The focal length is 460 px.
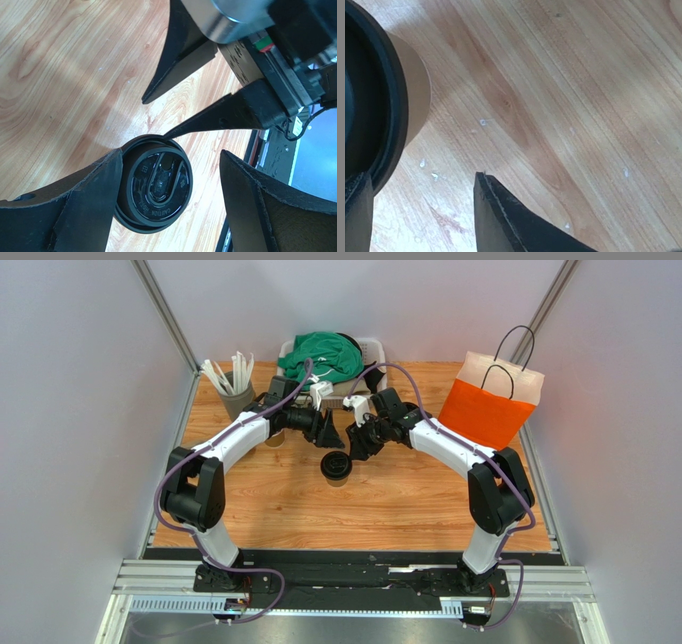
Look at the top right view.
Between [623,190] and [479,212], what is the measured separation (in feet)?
0.411

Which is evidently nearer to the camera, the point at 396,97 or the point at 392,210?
the point at 396,97

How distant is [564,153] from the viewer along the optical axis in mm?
240

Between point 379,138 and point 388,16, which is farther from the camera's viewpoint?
point 388,16

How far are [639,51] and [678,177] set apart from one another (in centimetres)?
6.4

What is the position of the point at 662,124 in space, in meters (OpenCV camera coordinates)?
(0.069, -0.001, 0.235)

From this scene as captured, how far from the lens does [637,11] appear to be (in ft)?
0.751

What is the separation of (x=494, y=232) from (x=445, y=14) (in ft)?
0.524

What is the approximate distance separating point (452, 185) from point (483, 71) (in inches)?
2.52

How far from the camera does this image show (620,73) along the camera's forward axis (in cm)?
23.3

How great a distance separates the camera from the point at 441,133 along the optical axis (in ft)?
0.799

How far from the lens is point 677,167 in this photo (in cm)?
23.7

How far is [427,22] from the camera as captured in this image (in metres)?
0.237

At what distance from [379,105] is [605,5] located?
0.431 ft

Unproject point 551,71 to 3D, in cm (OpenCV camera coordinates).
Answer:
(1.8, -2.7, 23.5)

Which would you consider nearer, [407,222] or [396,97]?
[396,97]

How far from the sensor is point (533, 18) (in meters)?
0.233

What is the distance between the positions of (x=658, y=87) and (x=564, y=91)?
0.043 m

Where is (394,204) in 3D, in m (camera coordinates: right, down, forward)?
(-0.068, 0.045, 0.251)

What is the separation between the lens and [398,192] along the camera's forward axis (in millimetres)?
250

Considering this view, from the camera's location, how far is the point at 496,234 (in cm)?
9.8
